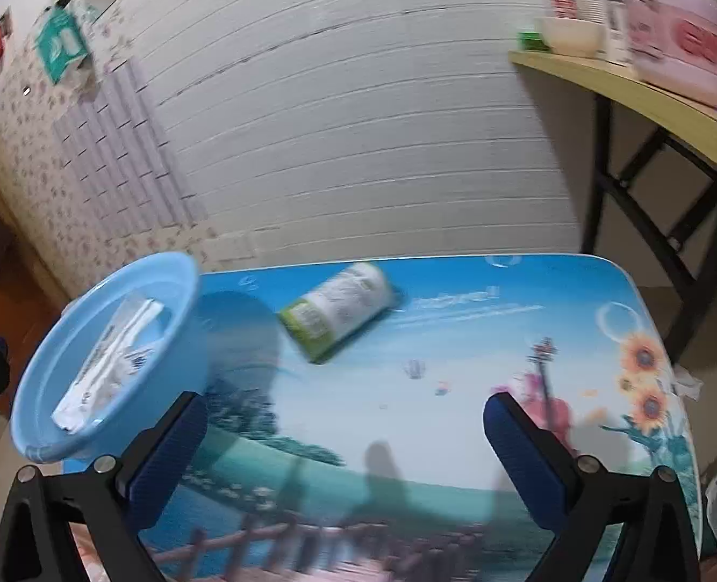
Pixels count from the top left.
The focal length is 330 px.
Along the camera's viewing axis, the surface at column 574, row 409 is 0.184 metres out.
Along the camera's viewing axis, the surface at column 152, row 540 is 0.160 metres out.
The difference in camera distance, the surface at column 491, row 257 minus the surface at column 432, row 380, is 0.095 metres.
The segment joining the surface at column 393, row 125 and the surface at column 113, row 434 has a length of 0.734 metres.
